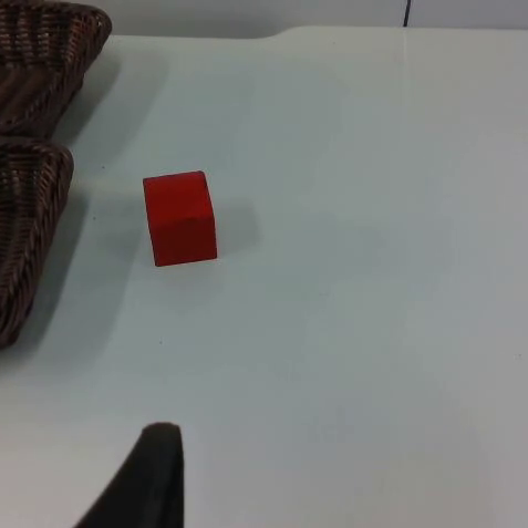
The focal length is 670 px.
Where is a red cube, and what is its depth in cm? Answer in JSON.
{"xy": [180, 217], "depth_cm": 47.8}
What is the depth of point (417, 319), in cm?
47.0
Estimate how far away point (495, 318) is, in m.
0.467
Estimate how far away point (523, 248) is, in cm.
50.7
